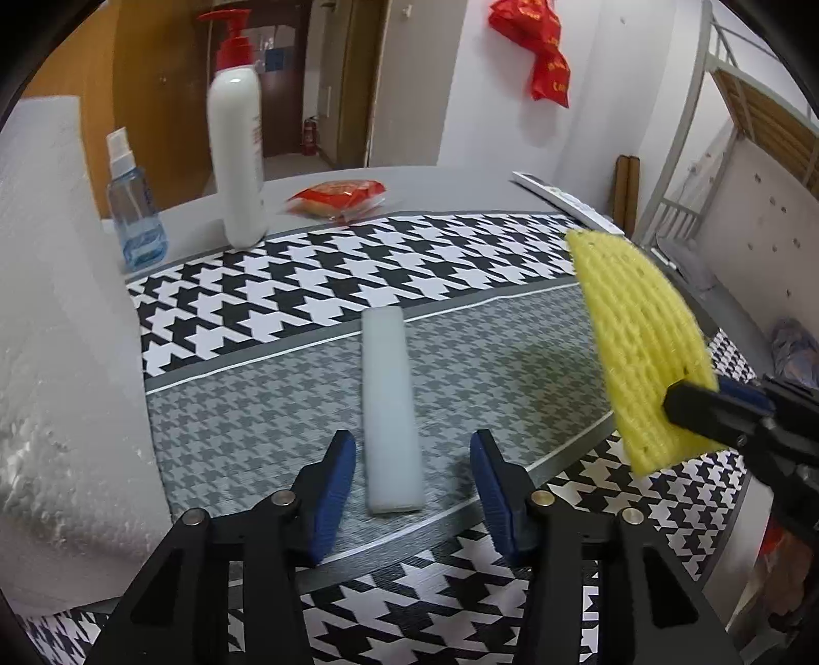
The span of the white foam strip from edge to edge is 2.3 centimeters.
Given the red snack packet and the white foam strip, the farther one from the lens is the red snack packet.
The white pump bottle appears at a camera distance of 15.9 centimeters.
